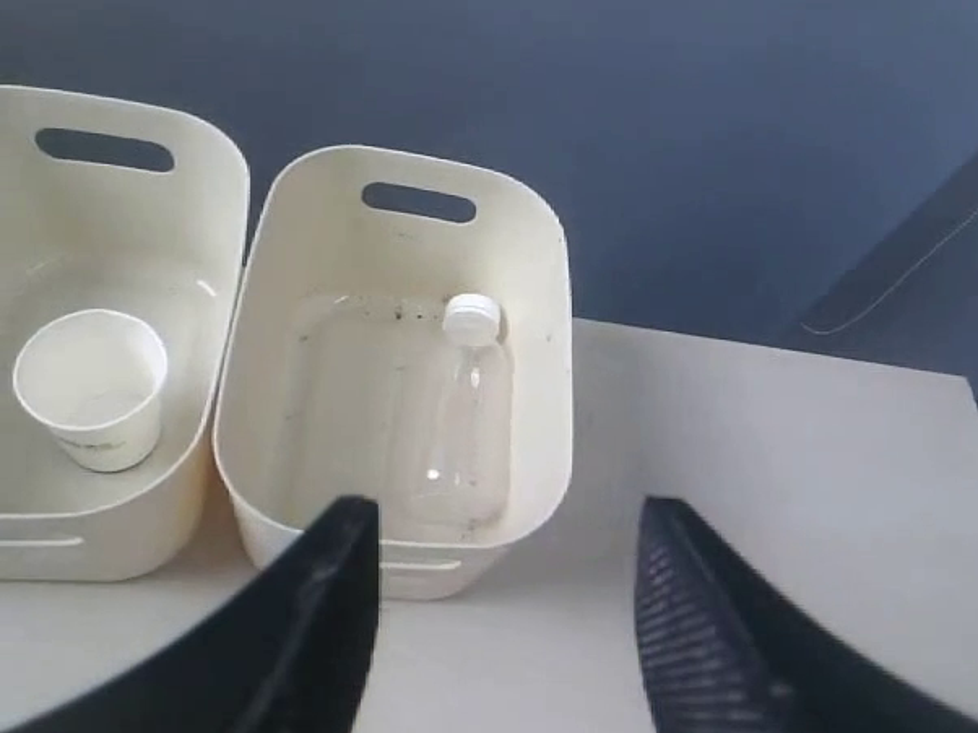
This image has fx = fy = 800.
[request] How far is the bottle from where the fingertips are?
[reply] The bottle is 17.2 inches away.
